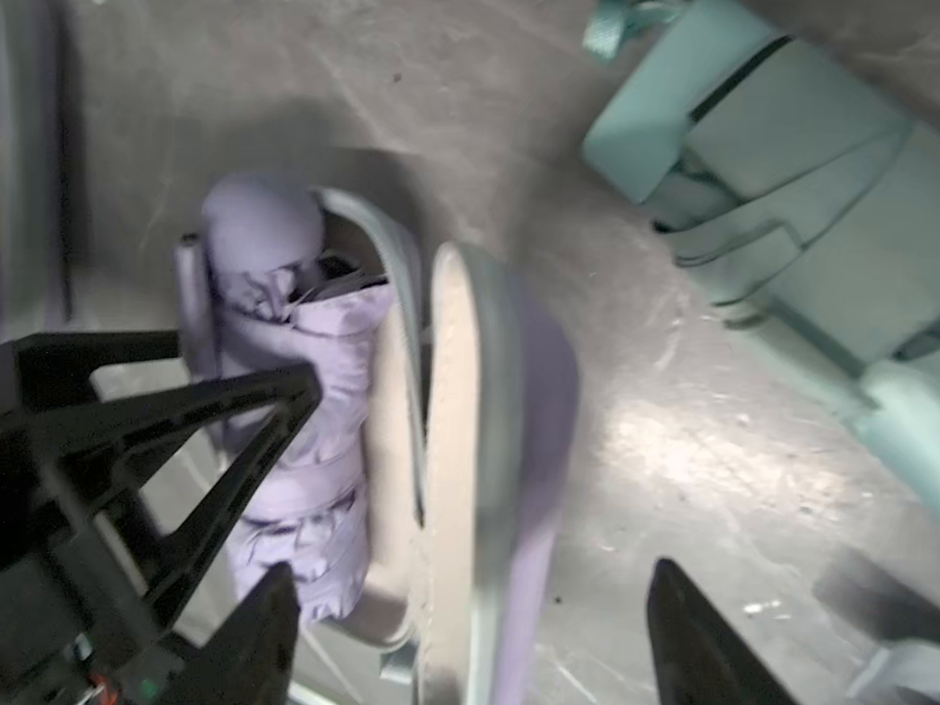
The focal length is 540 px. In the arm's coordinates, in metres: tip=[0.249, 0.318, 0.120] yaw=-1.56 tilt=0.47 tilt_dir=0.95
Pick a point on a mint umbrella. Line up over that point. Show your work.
Mint umbrella: at (871, 279)
Going straight down, the gripper lands at: (578, 373)
Error right in the picture ≈ 0.071 m
Error up in the picture ≈ 0.045 m
Picture right, in the arm's axes = (cos(yaw), sin(yaw)) = (cos(-1.56), sin(-1.56)) = (0.011, -1.000)
Picture up, in the arm's axes = (-sin(yaw), cos(yaw)) = (1.000, 0.011)
Move = error right * picture right + error up * picture up = 0.071 * (0.011, -1.000) + 0.045 * (1.000, 0.011) = (0.046, -0.071) m
Target = tip + move = (0.249, 0.318) + (0.046, -0.071) = (0.295, 0.247) m
Distance to move = sqrt(0.046^2 + (-0.071)^2) = 0.085 m
Lined up already (within 0.02 m)? 0.085 >= 0.02, so no
